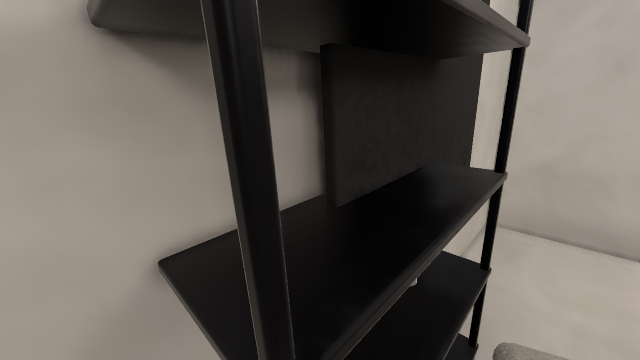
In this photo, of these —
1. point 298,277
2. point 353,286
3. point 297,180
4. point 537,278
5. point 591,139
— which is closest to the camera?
point 353,286

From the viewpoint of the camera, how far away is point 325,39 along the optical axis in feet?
1.661

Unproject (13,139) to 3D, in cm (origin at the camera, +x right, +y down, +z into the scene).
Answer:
(-38.0, -5.0, 32.3)

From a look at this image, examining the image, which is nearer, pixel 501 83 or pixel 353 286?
pixel 353 286

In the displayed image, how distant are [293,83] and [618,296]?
225.4 cm

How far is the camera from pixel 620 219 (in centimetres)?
183.7

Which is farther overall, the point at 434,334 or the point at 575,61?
the point at 575,61

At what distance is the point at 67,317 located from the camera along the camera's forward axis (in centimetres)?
39.0

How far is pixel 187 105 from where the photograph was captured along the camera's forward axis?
45.6cm

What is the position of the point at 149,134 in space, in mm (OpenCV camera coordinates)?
(-277, -74, 423)

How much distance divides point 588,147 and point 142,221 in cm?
265.0

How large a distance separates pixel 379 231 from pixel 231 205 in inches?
12.27

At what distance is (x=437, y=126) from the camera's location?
39.54 inches

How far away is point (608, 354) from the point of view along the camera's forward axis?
1.219 meters

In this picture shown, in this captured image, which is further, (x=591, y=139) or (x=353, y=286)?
(x=591, y=139)

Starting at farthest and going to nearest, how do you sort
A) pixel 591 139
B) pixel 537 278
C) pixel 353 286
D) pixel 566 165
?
pixel 566 165, pixel 591 139, pixel 537 278, pixel 353 286

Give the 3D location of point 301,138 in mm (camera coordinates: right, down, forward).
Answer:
(-47, -104, 656)

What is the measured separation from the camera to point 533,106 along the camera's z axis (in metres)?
2.015

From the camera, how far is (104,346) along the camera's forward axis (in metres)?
0.430

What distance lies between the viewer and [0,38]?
30.2 cm

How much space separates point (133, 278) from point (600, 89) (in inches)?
105.45

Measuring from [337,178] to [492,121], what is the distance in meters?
1.922

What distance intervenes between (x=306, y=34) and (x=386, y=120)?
14.22 inches
